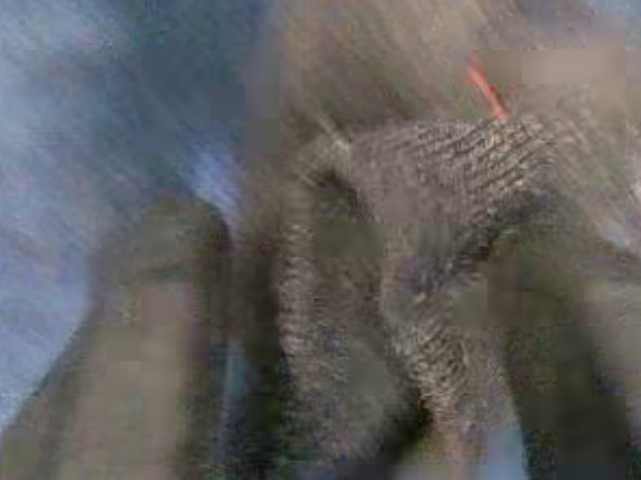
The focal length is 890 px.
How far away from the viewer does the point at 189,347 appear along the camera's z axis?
2.73 inches

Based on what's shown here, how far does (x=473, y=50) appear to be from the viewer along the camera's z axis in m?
0.107

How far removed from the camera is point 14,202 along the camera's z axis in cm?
23.4

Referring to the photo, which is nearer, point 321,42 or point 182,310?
point 182,310

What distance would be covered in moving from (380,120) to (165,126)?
14.1cm

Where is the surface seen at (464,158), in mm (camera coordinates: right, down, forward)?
(16, -9, 96)

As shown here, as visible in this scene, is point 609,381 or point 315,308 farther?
point 315,308

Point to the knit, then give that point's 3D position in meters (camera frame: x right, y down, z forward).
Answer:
[423,219], at (0.011, -0.002, 0.094)

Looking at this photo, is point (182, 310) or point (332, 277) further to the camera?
point (332, 277)

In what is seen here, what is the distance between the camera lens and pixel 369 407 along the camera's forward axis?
10.3cm

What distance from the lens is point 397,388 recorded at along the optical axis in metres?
0.103

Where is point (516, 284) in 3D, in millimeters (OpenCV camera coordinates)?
(20, 4, 91)

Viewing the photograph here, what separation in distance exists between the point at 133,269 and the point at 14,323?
21.0cm

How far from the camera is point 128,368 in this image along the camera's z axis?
0.067m

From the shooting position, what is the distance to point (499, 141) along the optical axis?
99 mm

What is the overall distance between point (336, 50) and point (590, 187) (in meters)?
0.035

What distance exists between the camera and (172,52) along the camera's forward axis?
8.41 inches

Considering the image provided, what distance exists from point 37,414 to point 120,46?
15.5 centimetres
